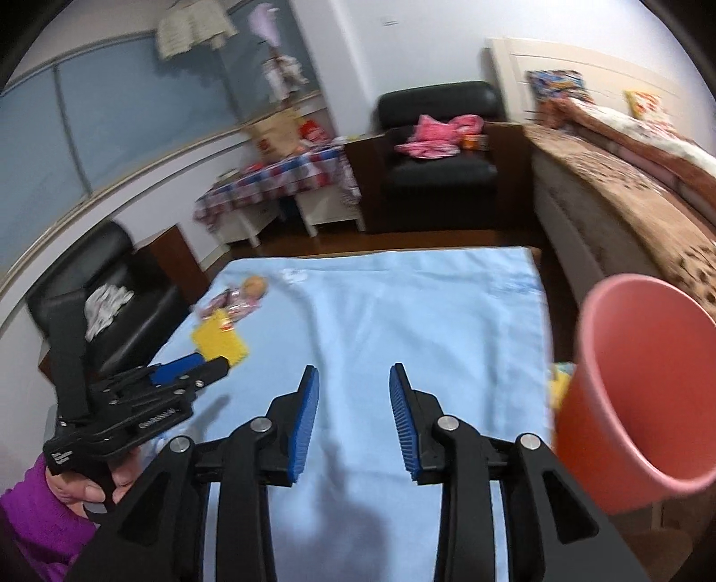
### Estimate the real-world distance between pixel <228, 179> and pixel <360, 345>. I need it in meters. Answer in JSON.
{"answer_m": 2.14}

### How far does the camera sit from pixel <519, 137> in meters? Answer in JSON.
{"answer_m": 0.89}

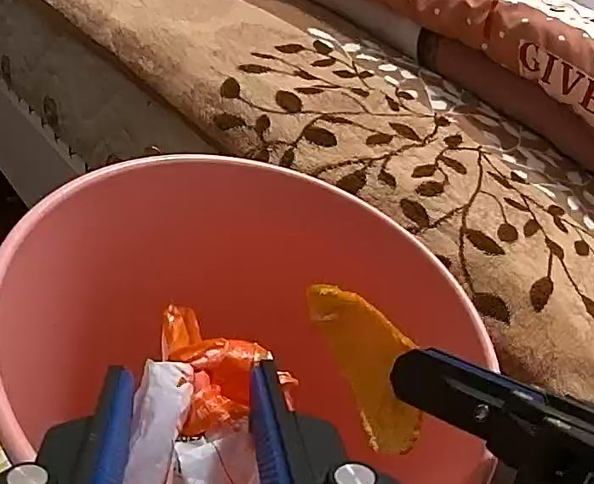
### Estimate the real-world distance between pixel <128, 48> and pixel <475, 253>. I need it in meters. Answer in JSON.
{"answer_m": 0.35}

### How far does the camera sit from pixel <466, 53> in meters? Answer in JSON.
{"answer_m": 0.49}

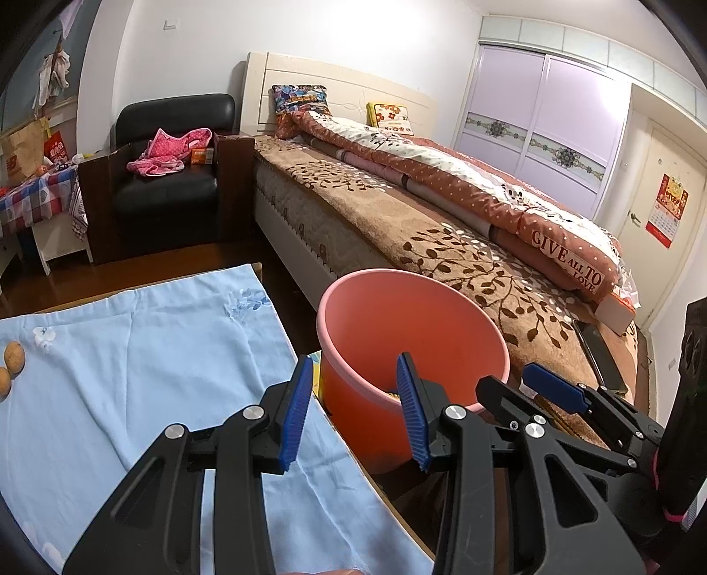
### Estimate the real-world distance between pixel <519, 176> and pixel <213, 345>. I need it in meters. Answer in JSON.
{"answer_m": 2.90}

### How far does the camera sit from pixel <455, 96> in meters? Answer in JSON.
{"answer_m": 2.24}

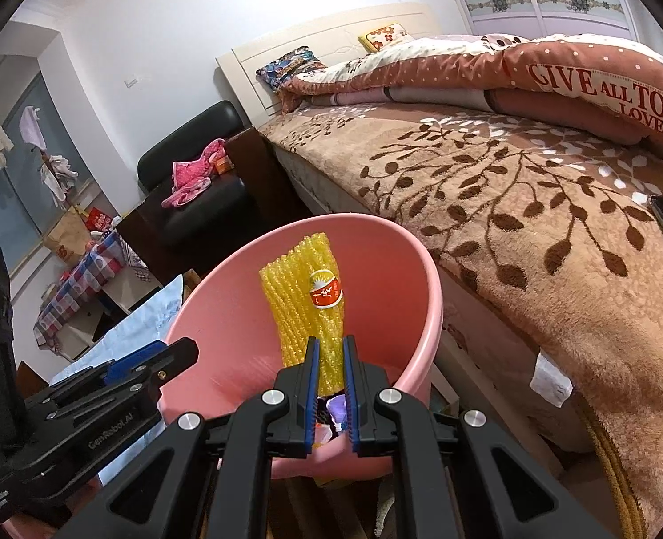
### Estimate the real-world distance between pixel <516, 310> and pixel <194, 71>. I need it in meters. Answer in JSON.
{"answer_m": 2.15}

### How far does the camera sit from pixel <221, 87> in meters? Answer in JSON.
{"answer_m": 1.50}

